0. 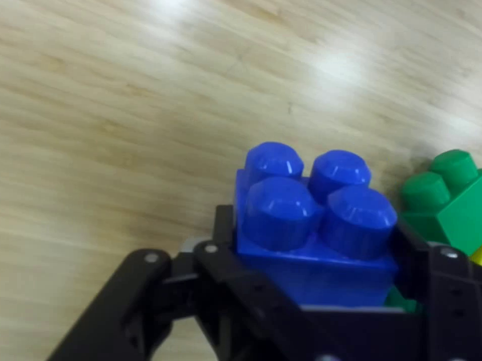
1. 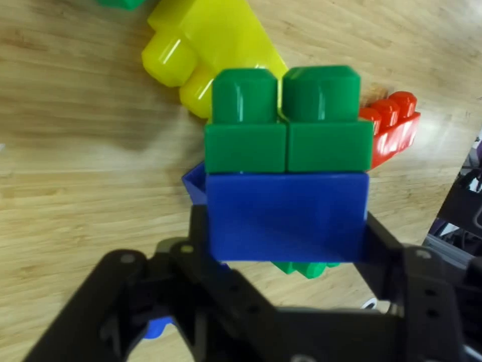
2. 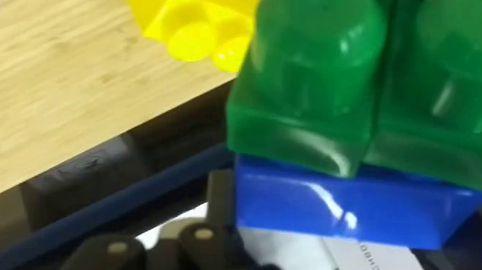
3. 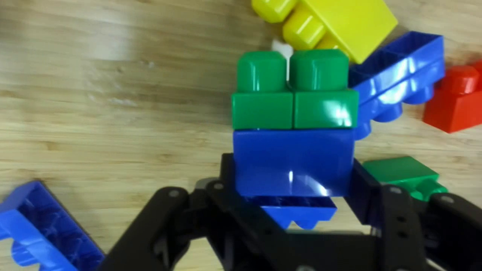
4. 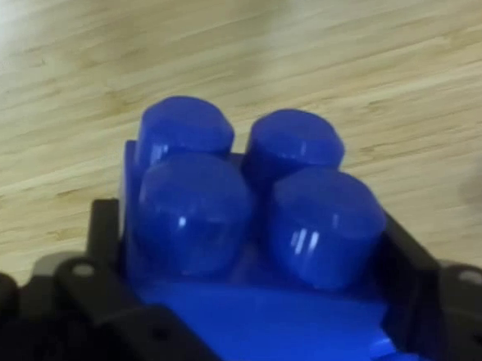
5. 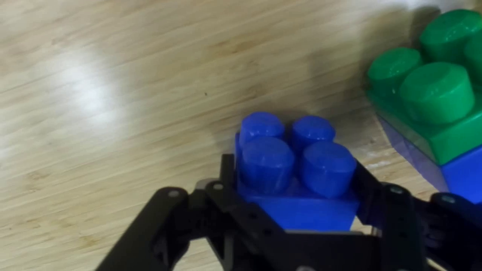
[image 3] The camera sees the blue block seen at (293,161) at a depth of 15.1 centimeters.
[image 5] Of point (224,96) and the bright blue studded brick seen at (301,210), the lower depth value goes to the bright blue studded brick seen at (301,210).
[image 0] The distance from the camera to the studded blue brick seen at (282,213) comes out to 12.9 centimeters.
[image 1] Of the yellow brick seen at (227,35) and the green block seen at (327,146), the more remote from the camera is the yellow brick.
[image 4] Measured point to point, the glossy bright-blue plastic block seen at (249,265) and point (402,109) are 16.7 centimeters apart.
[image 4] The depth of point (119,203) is 15.4 centimeters.
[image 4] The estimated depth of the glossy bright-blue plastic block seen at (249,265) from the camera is 14.4 centimeters.
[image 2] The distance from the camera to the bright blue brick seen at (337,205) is 13.5 centimeters.
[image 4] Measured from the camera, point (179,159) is 14.5 centimeters away.
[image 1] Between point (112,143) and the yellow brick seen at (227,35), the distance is 8.6 centimeters.
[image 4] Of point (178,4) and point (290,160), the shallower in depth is point (290,160).
